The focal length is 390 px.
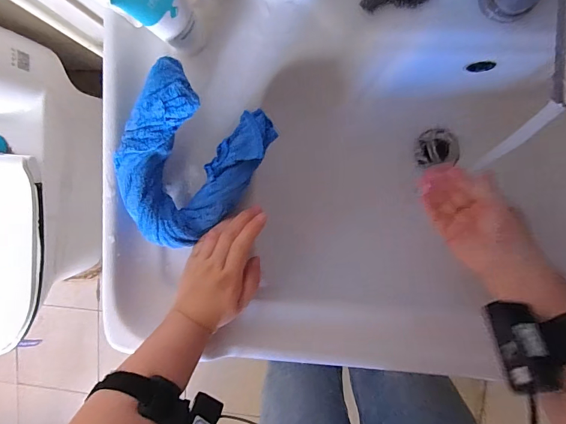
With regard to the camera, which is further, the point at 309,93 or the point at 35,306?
the point at 35,306

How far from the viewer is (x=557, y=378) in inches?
13.11

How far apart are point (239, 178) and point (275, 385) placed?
0.438 metres

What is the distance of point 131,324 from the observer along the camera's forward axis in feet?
1.417

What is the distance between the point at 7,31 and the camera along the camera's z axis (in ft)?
2.018

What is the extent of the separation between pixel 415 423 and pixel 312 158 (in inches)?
16.03

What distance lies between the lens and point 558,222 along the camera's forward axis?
497mm

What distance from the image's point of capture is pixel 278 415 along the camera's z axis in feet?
2.028

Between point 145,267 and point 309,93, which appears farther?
point 309,93

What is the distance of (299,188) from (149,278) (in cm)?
22.4

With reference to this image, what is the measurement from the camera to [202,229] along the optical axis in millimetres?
407

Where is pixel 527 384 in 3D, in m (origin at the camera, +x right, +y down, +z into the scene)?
(0.187, 0.133, 0.328)

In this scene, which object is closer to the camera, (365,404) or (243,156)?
(243,156)

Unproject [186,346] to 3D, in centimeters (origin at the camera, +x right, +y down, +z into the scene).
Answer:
(-9.6, 13.3, 37.5)

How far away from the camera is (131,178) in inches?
14.94

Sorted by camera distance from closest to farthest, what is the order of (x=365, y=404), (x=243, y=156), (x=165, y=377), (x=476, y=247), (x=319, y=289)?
(x=165, y=377), (x=243, y=156), (x=476, y=247), (x=319, y=289), (x=365, y=404)

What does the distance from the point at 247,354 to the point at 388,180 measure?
0.302 meters

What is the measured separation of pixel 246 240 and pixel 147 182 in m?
0.118

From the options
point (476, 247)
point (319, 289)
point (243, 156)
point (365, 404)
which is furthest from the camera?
point (365, 404)

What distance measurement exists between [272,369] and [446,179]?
0.454 meters

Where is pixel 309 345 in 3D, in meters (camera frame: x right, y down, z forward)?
(0.030, 0.161, 0.475)

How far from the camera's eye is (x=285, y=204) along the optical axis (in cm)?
51.5

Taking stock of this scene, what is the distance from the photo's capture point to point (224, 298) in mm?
393
